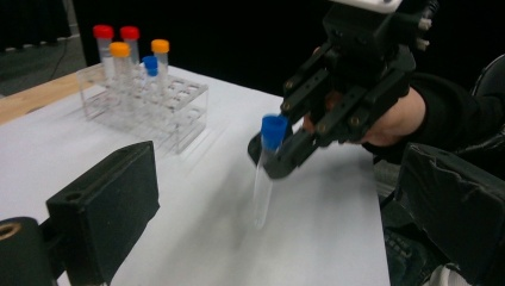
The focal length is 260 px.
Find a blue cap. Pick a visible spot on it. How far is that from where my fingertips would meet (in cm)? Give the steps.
Where the fingertips would meet: pixel (274, 160), depth ≈ 11.4 cm
Blue cap: pixel (274, 122), depth ≈ 17.7 cm
Ahead = object depth - fingertip depth = 17.7 - 11.4 = 6.3 cm
Right of the fingertips ≈ 0.5 cm
Down from the fingertips ≈ -2.2 cm
Distance = √(ahead² + right² + down²) = √(6.3² + 0.5² + (-2.2)²) = 6.7 cm
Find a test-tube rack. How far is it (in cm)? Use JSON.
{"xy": [167, 120], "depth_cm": 33.8}
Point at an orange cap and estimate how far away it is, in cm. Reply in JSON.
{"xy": [160, 44], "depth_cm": 33.6}
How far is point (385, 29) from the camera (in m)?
0.159
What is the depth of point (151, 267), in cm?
22.6
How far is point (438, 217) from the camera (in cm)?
7.4
